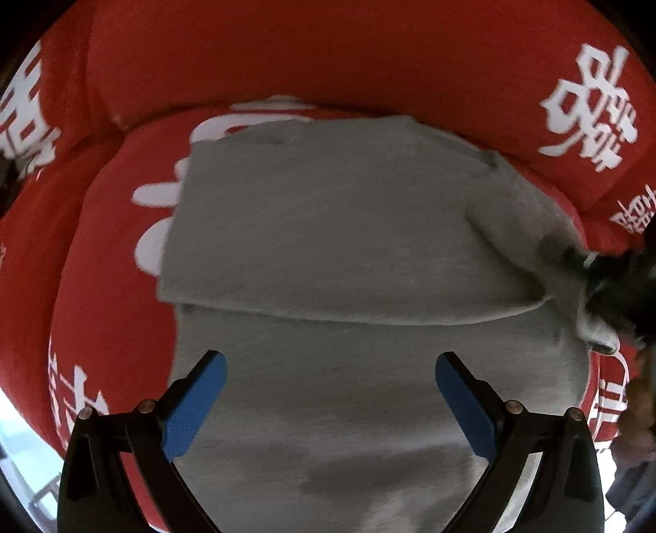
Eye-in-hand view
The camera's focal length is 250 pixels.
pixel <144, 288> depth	16.2 cm.
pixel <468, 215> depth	19.8 cm.
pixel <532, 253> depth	19.5 cm.
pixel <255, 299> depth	15.7 cm.
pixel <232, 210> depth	17.4 cm.
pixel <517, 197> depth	21.4 cm.
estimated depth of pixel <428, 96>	18.1 cm.
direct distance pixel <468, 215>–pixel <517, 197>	9.2 cm.
